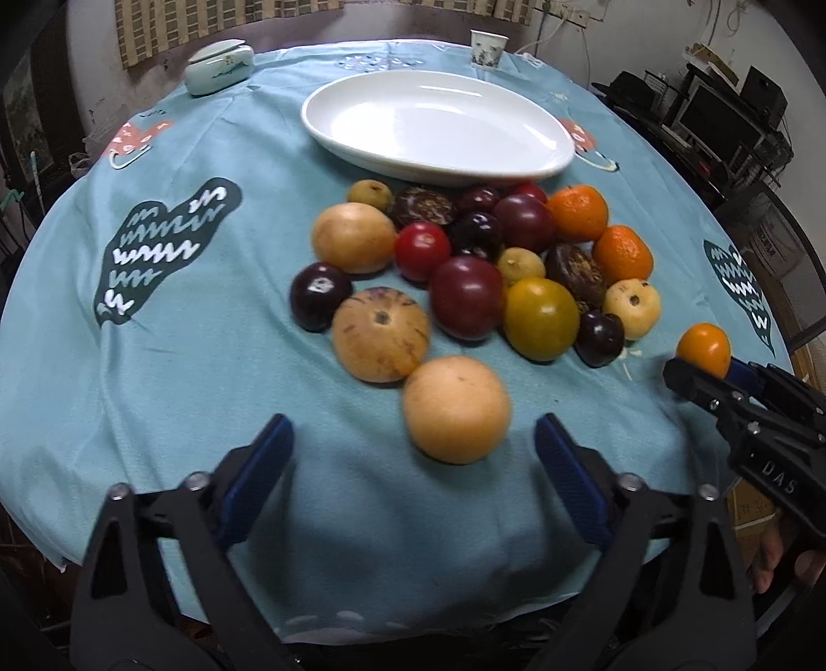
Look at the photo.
<question>Can you estimate how wide the tan fruit actually is?</question>
<answer>0.042 m</answer>
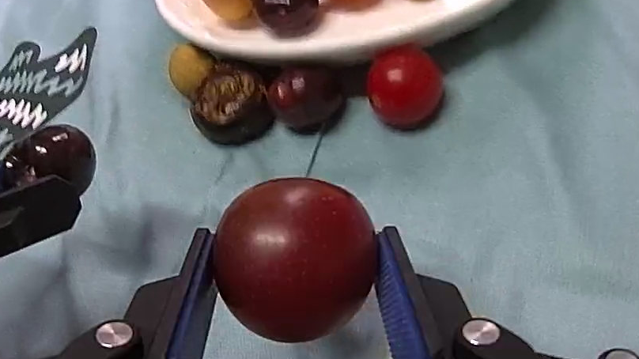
<question>Can you estimate how wide the round dark red fruit actually is?</question>
<answer>0.038 m</answer>
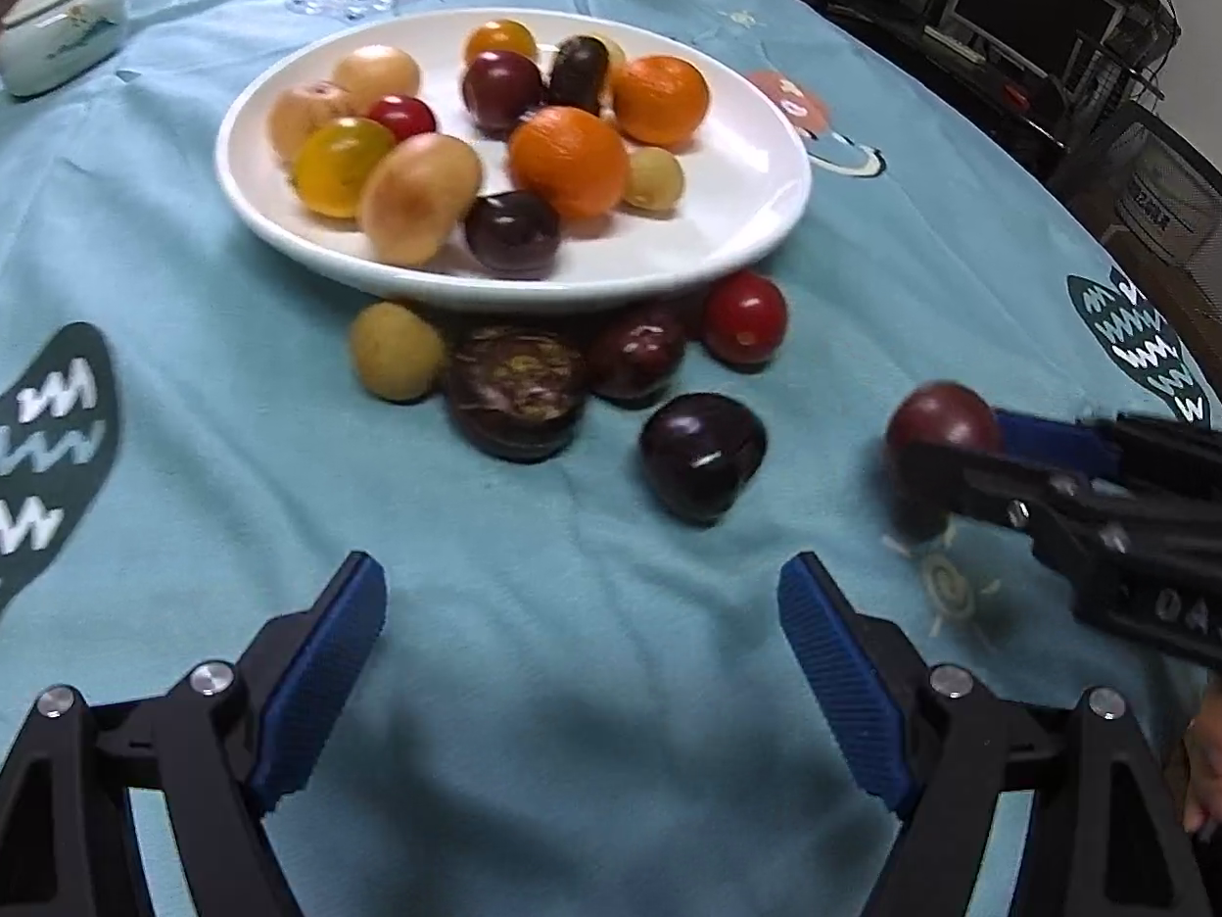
<question>Can you estimate how wide the dark plum actually is?</question>
<answer>0.030 m</answer>
